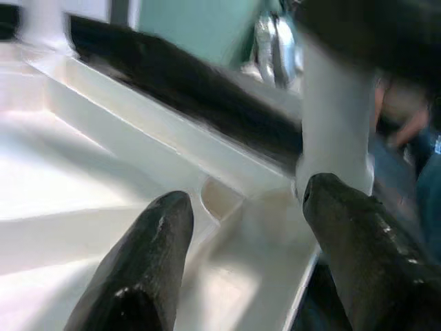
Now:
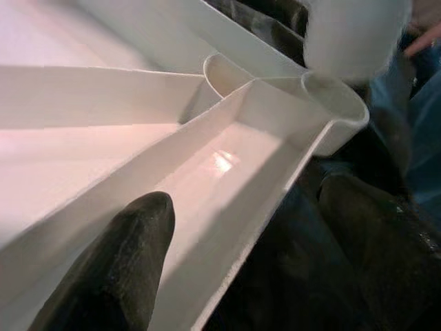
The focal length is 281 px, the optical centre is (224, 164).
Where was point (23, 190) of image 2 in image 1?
out of view
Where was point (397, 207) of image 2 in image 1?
on the gripper
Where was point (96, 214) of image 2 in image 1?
out of view
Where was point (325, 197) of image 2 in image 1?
on the gripper
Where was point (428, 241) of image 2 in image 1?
on the gripper
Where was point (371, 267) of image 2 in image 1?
on the gripper
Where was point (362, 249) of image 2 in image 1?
on the gripper
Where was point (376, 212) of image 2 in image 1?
on the gripper
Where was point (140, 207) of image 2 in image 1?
on the gripper
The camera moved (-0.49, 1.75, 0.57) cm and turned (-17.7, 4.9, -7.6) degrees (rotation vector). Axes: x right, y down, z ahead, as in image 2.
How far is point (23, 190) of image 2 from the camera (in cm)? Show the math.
Match in image 1: out of view, so can't triangulate
Depth ~ 10.3 cm
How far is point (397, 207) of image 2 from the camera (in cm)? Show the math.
Match in image 1: it moves with the camera, so can't triangulate
Depth ~ 7.3 cm
